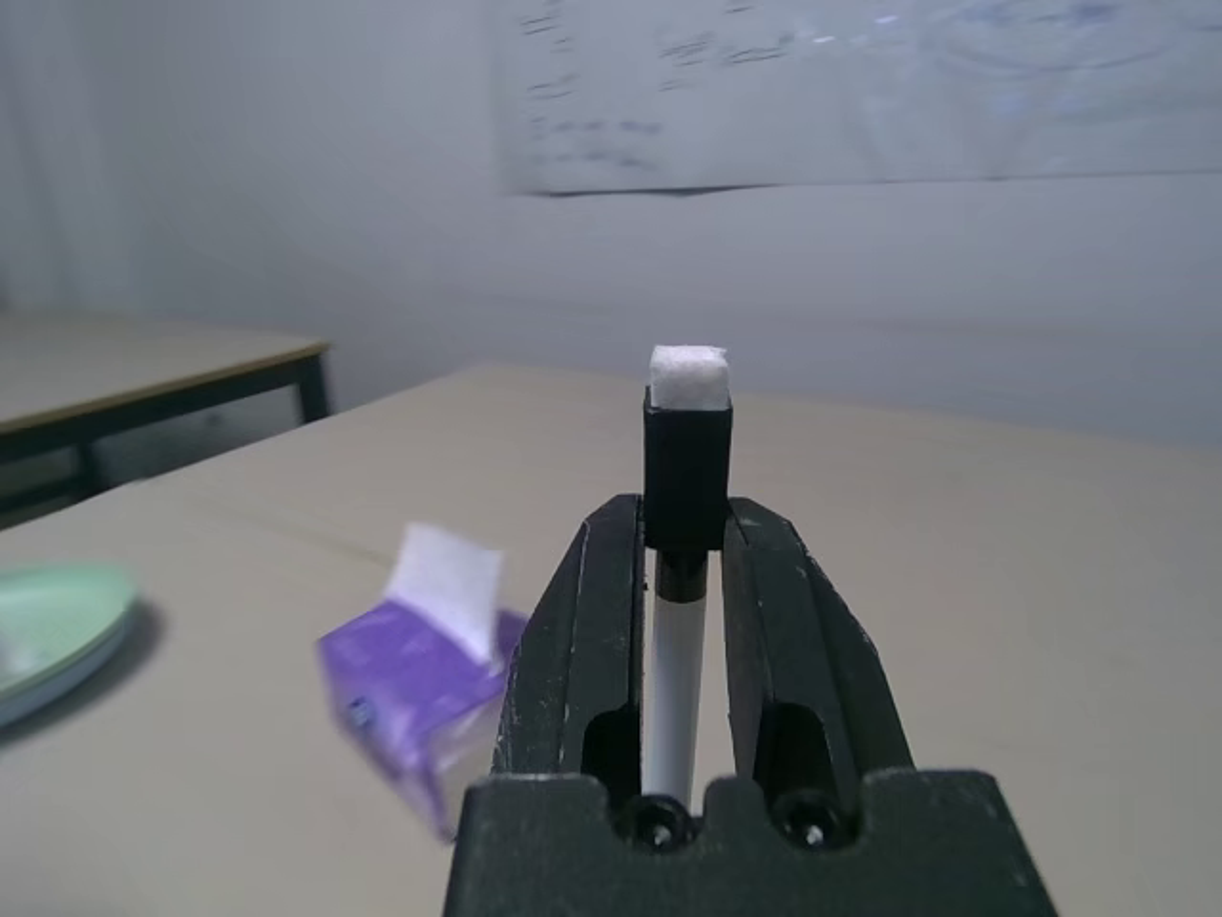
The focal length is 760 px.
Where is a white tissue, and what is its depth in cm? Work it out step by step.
Position in the image: (447, 577)
Endpoints: (437, 626), (471, 541)
Span in pixels = sqrt((471 - 437)^2 + (626 - 541)^2) = 92 px
Real span: about 4.9 cm
Distance = focal length * real span / span in pixels = 760 * 4.9 / 92 = 40.5 cm
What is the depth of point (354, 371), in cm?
205.7
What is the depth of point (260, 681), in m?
0.47
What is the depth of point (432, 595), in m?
0.41
